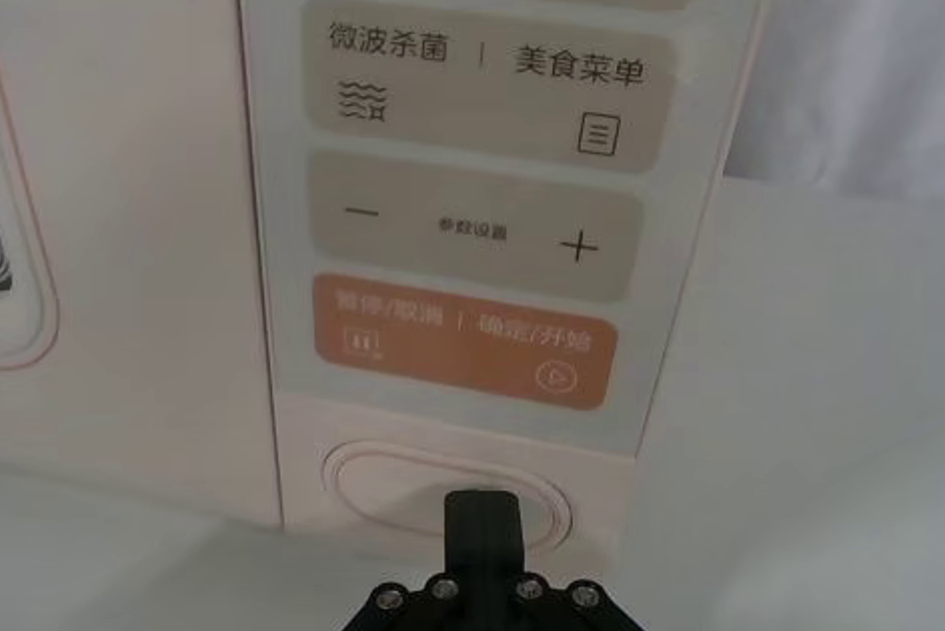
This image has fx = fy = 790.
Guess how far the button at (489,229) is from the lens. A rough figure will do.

14 cm

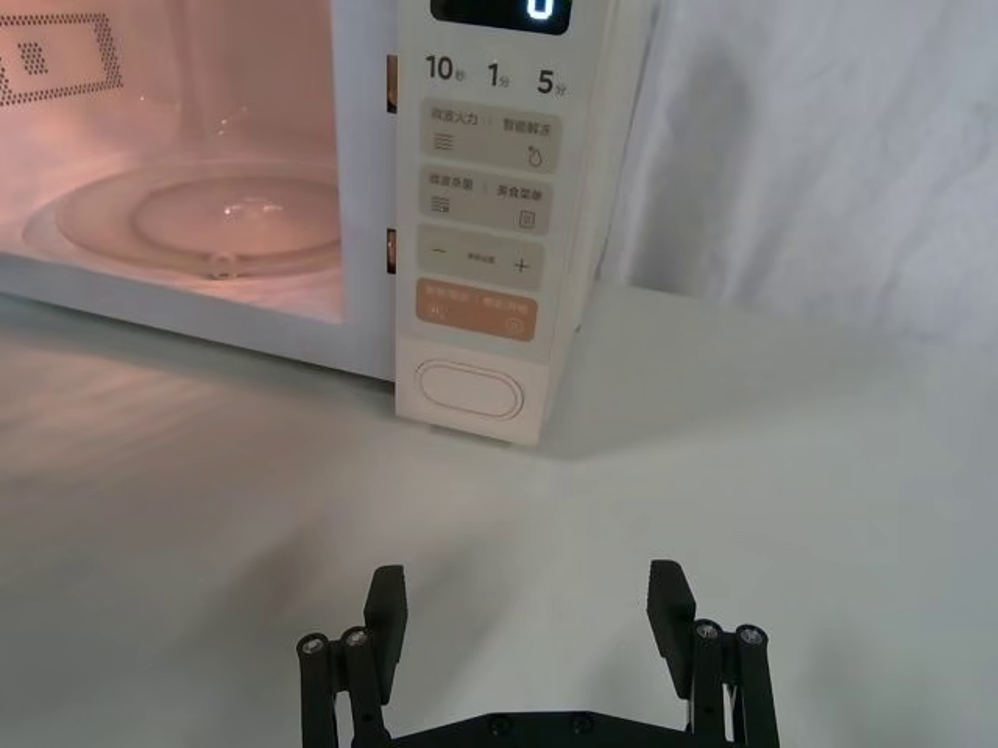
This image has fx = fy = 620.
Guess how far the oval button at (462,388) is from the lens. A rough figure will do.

32 cm

